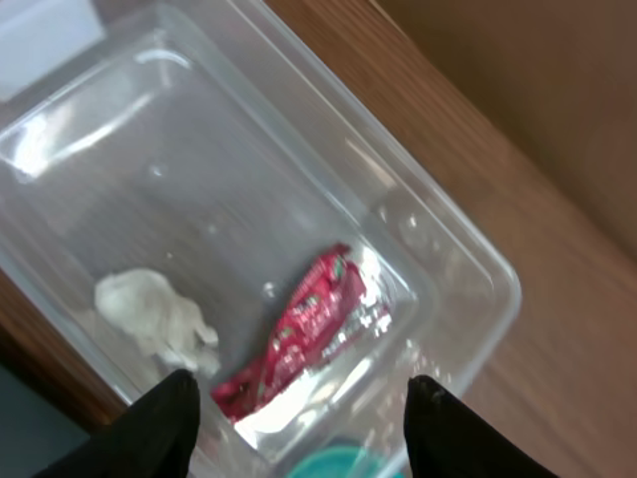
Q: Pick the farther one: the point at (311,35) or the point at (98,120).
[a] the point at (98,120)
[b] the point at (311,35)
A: [b] the point at (311,35)
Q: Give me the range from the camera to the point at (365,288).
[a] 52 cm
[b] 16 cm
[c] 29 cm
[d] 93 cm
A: [c] 29 cm
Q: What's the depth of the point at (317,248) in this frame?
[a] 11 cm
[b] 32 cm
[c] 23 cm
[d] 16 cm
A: [b] 32 cm
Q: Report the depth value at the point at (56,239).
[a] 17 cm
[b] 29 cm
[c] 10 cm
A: [b] 29 cm
